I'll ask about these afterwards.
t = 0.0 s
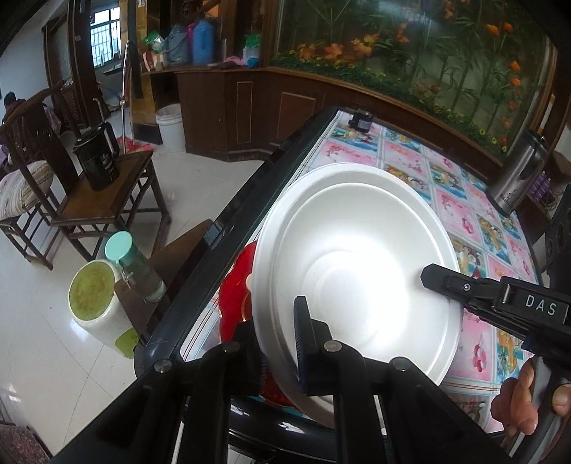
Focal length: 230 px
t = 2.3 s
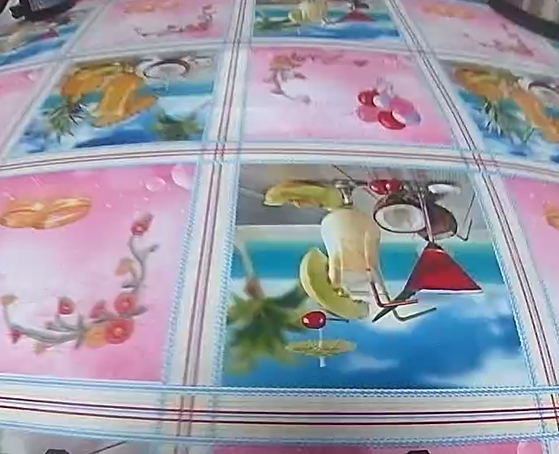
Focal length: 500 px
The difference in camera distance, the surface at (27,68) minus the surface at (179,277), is 0.162 meters.
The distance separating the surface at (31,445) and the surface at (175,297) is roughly 0.083 meters.
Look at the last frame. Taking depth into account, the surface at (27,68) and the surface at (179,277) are 0.282 meters apart.
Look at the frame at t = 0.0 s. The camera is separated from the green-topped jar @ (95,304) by 0.514 meters.
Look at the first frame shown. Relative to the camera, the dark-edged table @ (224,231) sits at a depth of 0.298 meters.
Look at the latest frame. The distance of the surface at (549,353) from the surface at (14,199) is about 0.274 meters.
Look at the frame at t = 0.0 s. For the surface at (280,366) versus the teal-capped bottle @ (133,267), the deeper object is the teal-capped bottle @ (133,267).
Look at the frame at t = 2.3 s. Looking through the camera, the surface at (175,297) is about 0.200 meters away.
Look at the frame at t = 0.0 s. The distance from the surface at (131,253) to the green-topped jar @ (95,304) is 0.440 meters.
